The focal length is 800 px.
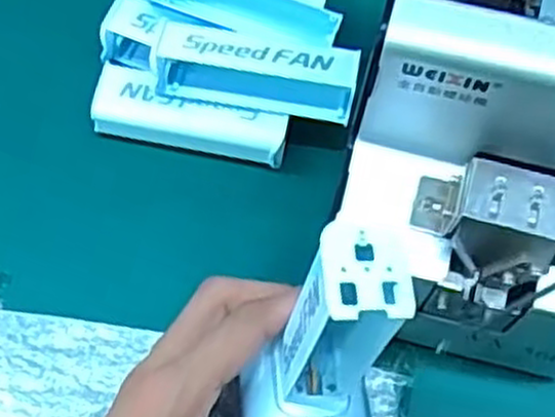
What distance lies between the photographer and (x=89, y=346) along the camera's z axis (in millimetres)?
378

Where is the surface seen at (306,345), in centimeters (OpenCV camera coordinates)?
(1.1, 5.6, 31.9)

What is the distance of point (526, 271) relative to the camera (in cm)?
31.9

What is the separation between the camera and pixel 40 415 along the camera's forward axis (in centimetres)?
35.9

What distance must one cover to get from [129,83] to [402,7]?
175 mm

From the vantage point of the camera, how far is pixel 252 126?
1.355ft

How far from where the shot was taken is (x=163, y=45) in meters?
0.397

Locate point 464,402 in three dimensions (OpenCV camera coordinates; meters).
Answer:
(0.088, 0.092, 0.380)

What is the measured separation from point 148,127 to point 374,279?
212 mm

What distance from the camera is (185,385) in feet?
0.971

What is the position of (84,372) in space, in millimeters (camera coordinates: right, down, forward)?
(-93, 79, 372)

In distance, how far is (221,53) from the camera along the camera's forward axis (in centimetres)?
40.0

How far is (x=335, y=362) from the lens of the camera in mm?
320

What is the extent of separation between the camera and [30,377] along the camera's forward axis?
1.206ft
